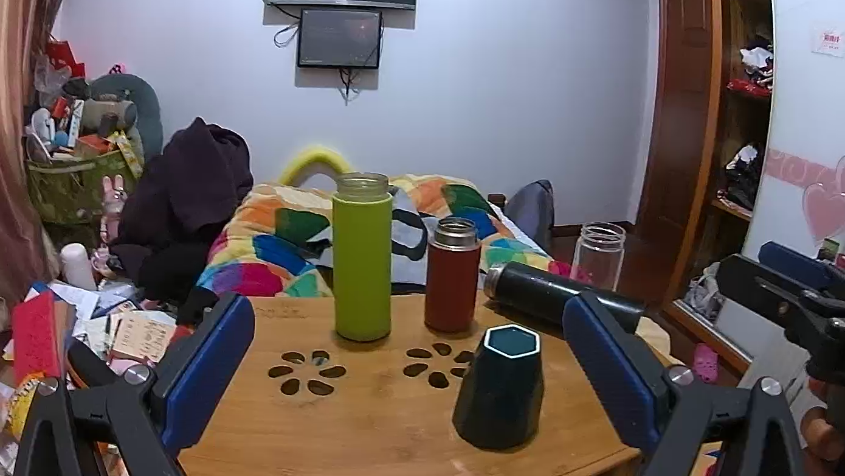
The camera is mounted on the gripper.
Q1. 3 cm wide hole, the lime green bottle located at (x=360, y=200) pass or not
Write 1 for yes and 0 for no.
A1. 0

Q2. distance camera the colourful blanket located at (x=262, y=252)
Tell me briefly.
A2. Approximately 77.8 cm.

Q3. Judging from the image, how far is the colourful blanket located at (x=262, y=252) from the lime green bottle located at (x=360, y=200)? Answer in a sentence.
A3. The distance is about 52.3 cm.

